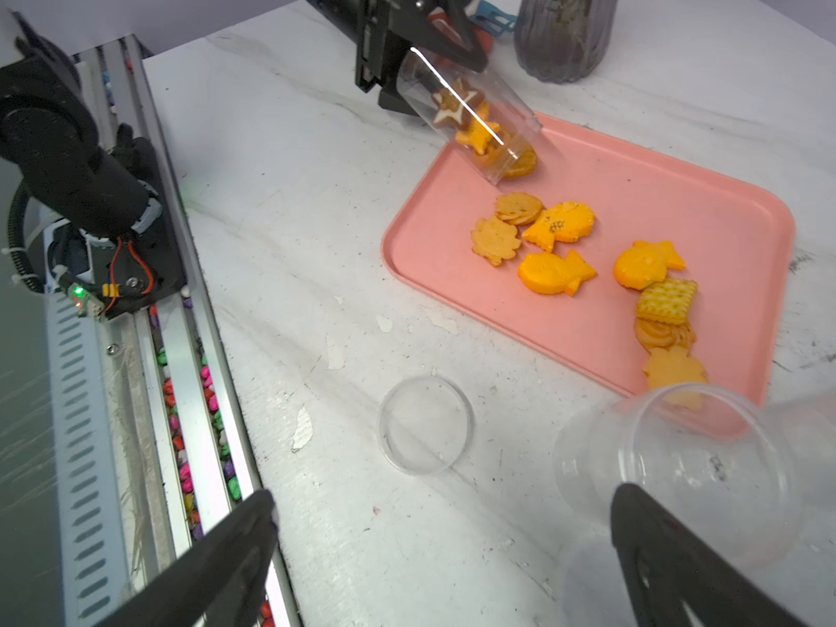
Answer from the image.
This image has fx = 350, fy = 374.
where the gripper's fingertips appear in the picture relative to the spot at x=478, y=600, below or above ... above
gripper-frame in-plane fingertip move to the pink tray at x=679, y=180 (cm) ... right: 22.1; up: 3.9
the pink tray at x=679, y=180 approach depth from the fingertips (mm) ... 286
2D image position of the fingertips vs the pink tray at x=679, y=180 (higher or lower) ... lower
